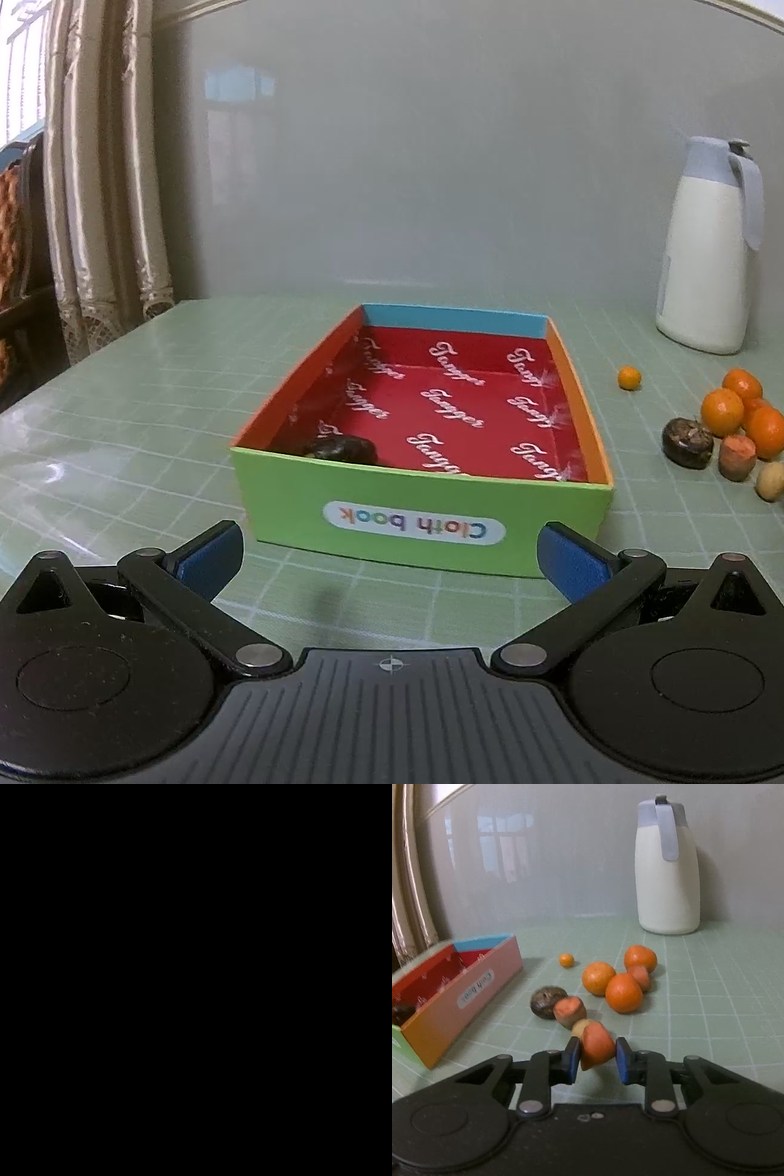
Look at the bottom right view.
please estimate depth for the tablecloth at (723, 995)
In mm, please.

That's 226 millimeters.

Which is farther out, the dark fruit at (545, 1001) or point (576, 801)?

Probably point (576, 801).

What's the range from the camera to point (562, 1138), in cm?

Somewhere near 4.4 centimeters.

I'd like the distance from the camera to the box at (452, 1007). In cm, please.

Approximately 22.4 centimeters.

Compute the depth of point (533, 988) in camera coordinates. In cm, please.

Estimated at 30.5 centimeters.

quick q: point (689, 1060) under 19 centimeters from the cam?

Yes

